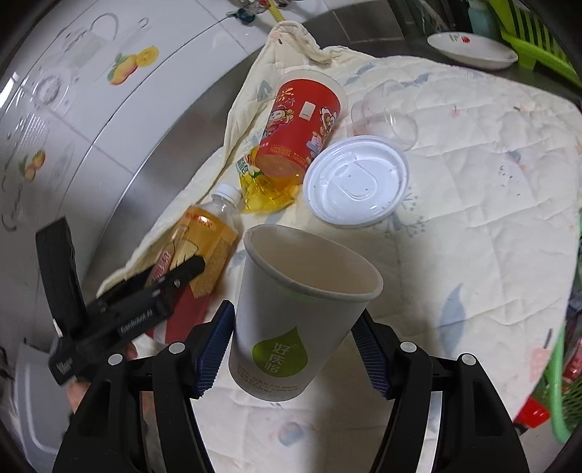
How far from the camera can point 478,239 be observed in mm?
117

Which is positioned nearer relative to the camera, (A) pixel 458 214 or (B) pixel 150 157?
(A) pixel 458 214

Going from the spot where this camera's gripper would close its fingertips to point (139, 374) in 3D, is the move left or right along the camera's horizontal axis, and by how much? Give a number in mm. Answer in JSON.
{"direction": "left", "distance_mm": 59}

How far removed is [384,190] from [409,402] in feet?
0.541

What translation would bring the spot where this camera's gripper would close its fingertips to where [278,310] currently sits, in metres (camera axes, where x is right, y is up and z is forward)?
(-0.005, 0.014, -0.053)

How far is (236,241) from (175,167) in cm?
21.8

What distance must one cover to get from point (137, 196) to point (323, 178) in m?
0.319

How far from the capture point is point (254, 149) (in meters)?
0.206

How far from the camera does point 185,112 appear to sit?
30.6cm

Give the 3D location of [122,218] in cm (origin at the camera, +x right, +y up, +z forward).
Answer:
(-29.6, 5.2, 31.2)

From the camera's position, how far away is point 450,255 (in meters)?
0.126

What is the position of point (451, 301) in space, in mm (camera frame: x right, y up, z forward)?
(104, -35, 115)

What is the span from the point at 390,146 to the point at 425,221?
0.252 ft

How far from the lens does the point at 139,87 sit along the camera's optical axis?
240 mm

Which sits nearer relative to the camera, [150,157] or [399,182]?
[399,182]

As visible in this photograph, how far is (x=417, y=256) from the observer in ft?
0.459

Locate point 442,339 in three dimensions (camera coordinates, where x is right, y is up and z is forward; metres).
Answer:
(0.096, -0.058, 0.108)

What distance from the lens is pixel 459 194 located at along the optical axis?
13.6 centimetres

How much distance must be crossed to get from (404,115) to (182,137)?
13.55 inches

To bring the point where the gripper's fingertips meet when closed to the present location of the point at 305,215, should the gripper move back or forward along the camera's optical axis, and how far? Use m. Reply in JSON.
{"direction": "forward", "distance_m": 0.081}

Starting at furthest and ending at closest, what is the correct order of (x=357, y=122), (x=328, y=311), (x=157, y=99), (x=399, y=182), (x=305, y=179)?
(x=157, y=99), (x=357, y=122), (x=305, y=179), (x=399, y=182), (x=328, y=311)

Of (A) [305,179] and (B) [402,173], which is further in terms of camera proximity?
(A) [305,179]

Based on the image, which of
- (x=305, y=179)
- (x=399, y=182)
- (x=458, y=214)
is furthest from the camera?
(x=305, y=179)

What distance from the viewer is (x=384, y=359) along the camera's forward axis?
0.071 meters

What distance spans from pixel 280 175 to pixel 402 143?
126mm

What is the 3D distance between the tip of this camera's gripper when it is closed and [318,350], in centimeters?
4.7

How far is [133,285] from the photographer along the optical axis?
0.197 meters
